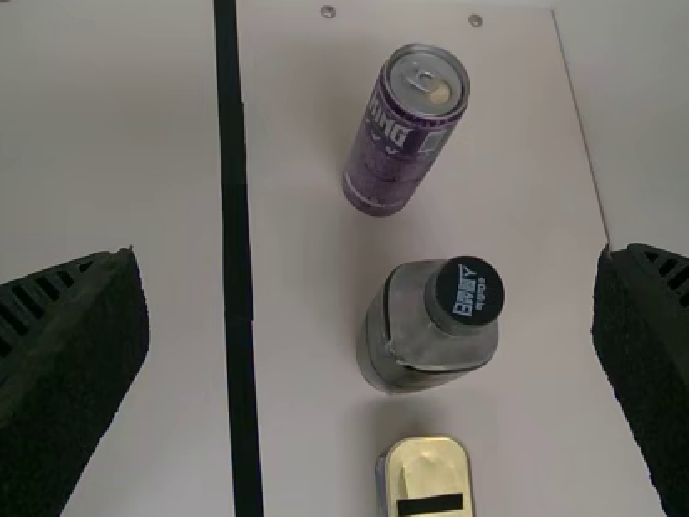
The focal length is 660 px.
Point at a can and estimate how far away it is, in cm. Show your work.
Location: (418, 102)
Edge pixels: (365, 112), (440, 149)
Apparent size = √((440 - 365)² + (149 - 112)²) = 84 px
True size ≈ 5.3 cm
Depth = focal length · true size / apparent size = 660 · 5.3 / 84 = 41.6 cm
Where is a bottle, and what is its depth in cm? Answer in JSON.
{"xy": [428, 332], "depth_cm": 35.6}
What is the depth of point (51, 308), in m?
0.084
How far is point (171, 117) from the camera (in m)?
0.509
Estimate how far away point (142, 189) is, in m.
0.482
